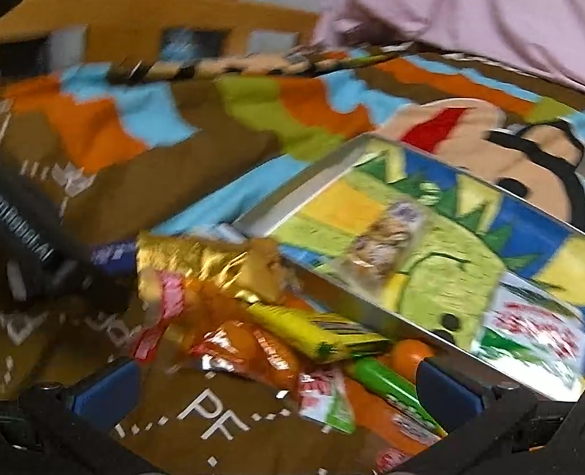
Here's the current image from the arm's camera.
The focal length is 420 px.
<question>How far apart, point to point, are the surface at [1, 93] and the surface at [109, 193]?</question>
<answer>Roughly 22.9 cm in a straight line.</answer>
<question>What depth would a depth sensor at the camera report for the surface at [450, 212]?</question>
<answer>Around 45.0 cm.</answer>
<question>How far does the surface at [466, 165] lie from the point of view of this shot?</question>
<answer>49.0 cm.</answer>
